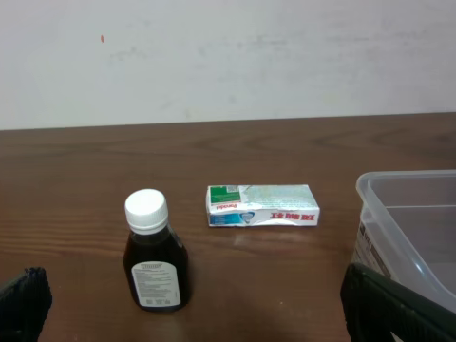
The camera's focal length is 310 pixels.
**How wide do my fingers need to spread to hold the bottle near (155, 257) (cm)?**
Close to 4.7 centimetres.

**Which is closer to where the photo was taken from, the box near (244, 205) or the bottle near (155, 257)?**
The bottle sits closer.

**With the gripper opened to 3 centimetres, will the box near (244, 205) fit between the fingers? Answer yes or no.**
No.

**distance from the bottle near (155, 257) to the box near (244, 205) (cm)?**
That's roughly 13.6 centimetres.

